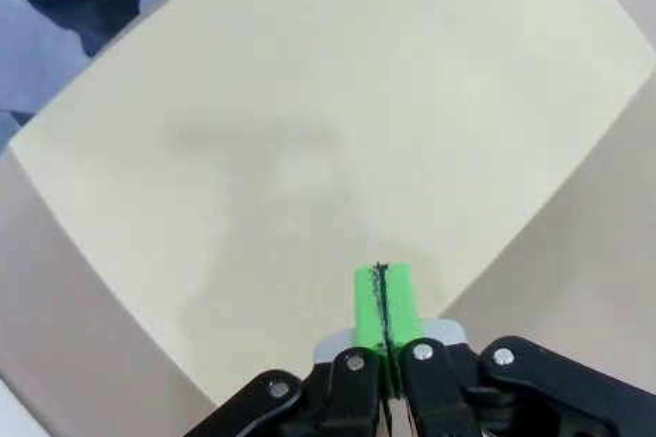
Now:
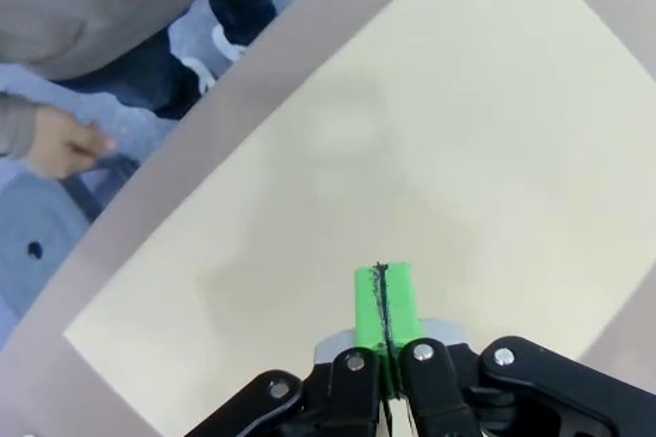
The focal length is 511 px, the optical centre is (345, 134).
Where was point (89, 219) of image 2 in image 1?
hidden
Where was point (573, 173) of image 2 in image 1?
[517, 34]
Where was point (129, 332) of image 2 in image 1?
[76, 141]
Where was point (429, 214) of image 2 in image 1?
[379, 48]
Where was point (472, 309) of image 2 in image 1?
[419, 146]
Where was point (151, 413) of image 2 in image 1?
[82, 233]
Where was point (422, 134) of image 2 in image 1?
out of view
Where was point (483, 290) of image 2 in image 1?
[430, 127]
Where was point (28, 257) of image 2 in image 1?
out of view
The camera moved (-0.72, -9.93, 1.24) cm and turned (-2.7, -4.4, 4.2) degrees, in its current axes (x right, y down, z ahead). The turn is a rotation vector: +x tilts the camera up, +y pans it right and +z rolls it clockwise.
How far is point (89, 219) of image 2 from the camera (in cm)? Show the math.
In image 1: hidden, so can't triangulate
Depth ≈ 84.4 cm
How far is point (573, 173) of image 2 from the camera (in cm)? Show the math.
In image 1: (517, 34)
Lens distortion: too large to triangulate
Depth ≈ 25.5 cm
